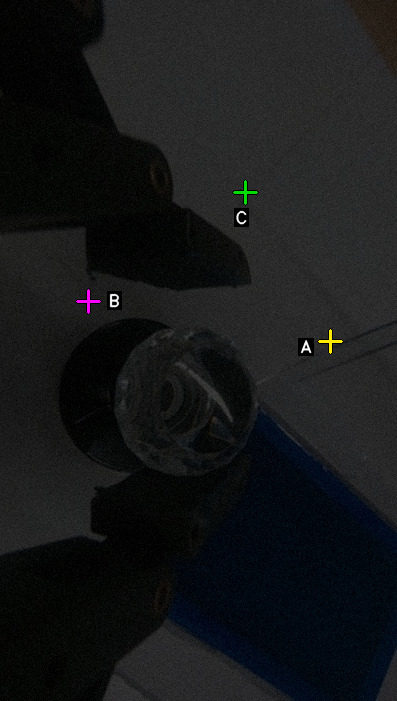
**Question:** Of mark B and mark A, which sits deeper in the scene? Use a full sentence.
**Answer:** For mark B versus mark A, the deeper object is mark A.

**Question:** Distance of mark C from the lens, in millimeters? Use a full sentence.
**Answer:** The scene depth at mark C is 172 mm.

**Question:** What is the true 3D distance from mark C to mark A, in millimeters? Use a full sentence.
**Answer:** The 3D distance between mark C and mark A comes to 86 mm.

